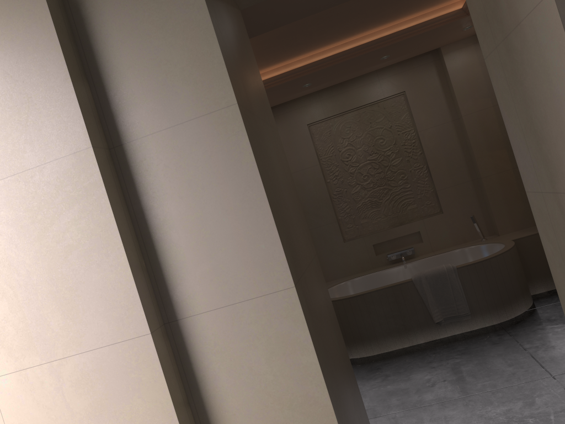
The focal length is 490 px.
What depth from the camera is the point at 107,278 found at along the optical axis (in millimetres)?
1597

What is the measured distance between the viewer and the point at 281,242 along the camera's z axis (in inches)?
64.0

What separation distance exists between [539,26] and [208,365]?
1573 millimetres

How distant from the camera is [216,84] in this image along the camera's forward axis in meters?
1.62

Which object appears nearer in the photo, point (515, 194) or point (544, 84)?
point (544, 84)

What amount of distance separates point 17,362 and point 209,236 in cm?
78

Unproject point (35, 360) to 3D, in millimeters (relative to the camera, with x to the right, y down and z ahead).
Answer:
(-837, 503, 1655)

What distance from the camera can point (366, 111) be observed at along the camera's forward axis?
516cm

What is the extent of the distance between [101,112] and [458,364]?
2954mm

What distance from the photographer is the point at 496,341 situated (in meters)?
3.67

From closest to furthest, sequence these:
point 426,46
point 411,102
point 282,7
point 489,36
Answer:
point 489,36
point 282,7
point 426,46
point 411,102

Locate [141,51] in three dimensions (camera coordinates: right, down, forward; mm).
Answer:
(-477, -543, 1657)

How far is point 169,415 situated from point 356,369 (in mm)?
2667

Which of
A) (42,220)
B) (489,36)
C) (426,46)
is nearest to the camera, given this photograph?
(42,220)

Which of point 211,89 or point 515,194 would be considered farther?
point 515,194

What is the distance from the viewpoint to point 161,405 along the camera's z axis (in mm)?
1591

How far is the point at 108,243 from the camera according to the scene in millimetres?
1591

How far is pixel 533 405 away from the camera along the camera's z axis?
265cm

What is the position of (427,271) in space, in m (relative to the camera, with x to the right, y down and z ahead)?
(1.21, 0.50, 4.08)

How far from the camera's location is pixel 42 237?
163 cm

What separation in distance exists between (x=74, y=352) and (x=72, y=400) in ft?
0.54

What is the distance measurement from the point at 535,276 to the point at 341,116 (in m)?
2.44

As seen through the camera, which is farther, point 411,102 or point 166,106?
point 411,102
